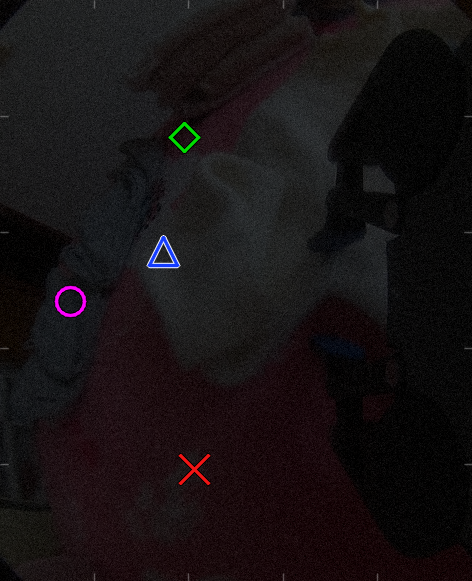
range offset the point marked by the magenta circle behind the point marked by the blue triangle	6 inches
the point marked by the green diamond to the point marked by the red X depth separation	8 inches
